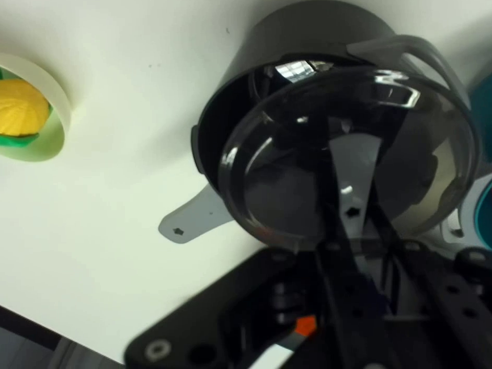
Which half of the photo, left or right, would you crop off to get rid of the lid? Right.
If every pixel's y were replaced by height minus y, which side would the lid land on, right or left? Right.
